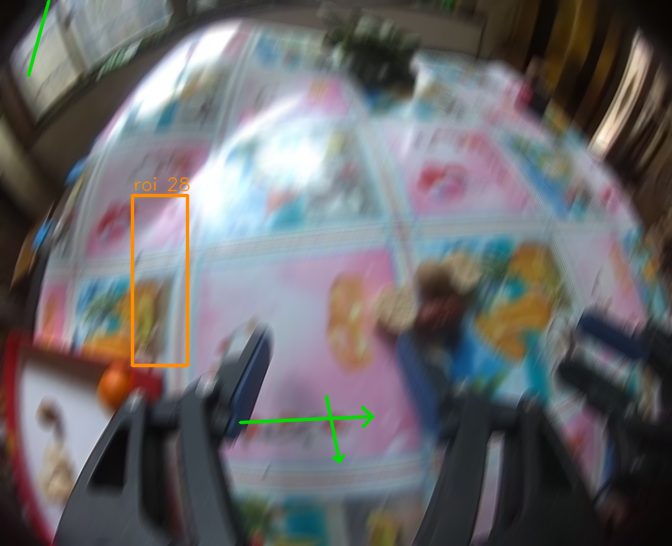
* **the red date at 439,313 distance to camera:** 5.0 inches
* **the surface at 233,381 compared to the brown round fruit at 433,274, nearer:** The surface at 233,381
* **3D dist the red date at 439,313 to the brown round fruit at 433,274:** 0.8 inches
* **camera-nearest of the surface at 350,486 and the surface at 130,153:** The surface at 350,486
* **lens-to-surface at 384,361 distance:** 5.2 inches
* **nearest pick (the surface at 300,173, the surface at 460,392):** The surface at 460,392
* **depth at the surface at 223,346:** 5.5 inches
